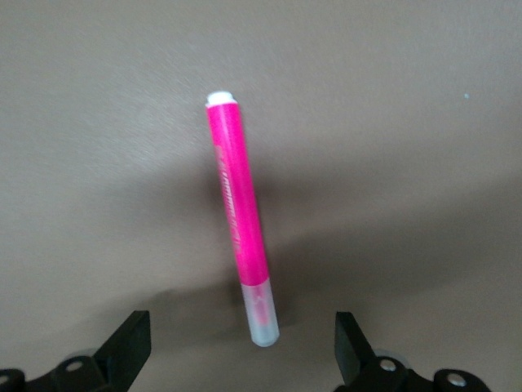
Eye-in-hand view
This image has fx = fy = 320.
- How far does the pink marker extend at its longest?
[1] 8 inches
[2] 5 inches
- 2
